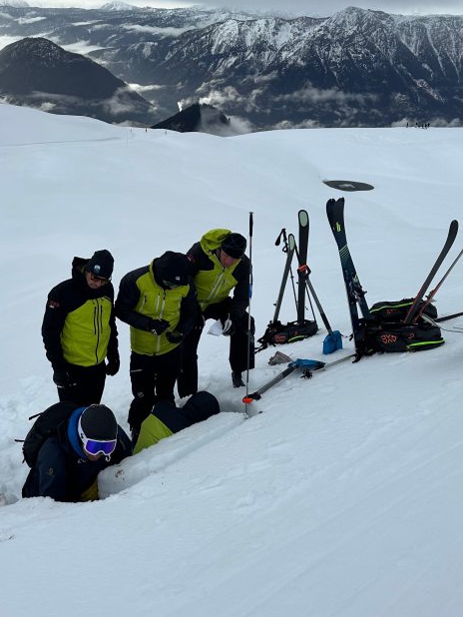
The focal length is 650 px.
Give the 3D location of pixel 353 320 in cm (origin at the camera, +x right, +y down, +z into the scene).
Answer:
(153, 15, 822)

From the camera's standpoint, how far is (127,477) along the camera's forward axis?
20.2ft

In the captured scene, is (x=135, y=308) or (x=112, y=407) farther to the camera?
(x=112, y=407)

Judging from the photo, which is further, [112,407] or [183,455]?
[112,407]

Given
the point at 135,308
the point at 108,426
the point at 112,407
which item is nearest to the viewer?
the point at 108,426

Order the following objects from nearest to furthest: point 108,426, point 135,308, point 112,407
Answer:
point 108,426, point 135,308, point 112,407

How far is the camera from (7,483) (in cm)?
705

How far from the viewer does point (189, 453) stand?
6204 millimetres

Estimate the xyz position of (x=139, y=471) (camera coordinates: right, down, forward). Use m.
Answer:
(-0.86, 1.51, 6.14)

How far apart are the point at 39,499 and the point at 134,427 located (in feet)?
6.32

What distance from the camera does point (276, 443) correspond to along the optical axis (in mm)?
5692

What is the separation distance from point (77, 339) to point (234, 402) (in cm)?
224

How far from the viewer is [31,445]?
614 centimetres

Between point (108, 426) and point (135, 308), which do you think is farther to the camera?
point (135, 308)

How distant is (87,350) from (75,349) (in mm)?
121

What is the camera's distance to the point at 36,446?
612 cm

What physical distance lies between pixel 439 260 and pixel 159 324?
3.60 metres

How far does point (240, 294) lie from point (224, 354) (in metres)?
2.68

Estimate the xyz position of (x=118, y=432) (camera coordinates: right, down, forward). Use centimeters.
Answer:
(-112, 121, 643)

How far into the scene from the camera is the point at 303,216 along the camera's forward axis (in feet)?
29.2

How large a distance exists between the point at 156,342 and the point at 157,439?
1023 millimetres

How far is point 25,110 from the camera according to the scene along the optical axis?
173 ft

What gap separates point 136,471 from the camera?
6.15 metres
